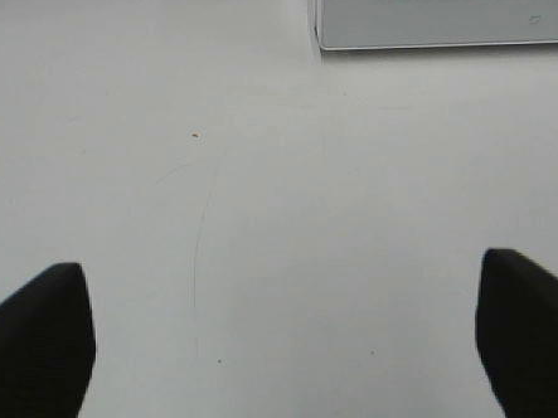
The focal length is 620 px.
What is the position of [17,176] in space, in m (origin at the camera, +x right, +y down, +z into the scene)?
(-0.195, -0.024, 0.466)

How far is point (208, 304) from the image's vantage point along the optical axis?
0.400m

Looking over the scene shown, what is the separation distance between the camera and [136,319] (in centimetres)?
39.6

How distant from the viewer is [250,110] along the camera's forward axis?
50.2cm

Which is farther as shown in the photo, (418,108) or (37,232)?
(418,108)

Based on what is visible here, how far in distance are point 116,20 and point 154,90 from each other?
10.8 centimetres

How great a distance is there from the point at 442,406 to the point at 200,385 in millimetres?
137

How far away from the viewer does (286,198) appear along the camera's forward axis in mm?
448

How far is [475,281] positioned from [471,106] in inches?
6.36

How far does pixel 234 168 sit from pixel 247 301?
0.365 feet

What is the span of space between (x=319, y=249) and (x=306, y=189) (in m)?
0.052

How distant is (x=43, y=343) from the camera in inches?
4.00

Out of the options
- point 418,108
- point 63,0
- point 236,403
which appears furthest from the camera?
point 63,0

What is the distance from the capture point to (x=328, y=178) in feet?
1.503

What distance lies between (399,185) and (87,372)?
1.166 ft

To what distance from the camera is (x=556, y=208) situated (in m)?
0.436

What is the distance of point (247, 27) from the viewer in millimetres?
566

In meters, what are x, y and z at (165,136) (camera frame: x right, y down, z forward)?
(-0.089, -0.057, 0.487)

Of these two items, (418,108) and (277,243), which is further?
(418,108)

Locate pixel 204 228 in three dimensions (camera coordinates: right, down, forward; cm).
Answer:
(-5.2, 1.3, 43.5)

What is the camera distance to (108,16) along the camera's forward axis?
579 millimetres

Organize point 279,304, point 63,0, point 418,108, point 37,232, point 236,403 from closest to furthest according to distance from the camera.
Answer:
point 236,403
point 279,304
point 37,232
point 418,108
point 63,0

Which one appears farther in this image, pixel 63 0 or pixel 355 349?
pixel 63 0
